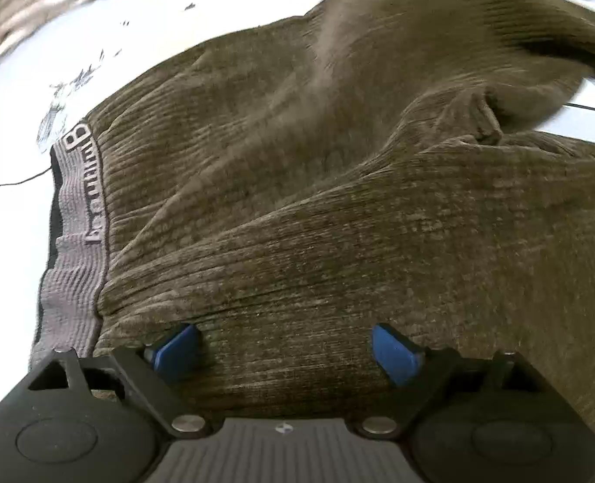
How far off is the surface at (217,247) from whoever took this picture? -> About 162 mm from the camera.
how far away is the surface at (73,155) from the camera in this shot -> Estimated at 200 mm.
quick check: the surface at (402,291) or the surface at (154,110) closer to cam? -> The surface at (402,291) is the nearer one.
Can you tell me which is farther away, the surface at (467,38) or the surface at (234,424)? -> the surface at (467,38)
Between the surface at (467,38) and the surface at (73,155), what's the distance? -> Roughly 319 mm in a straight line.
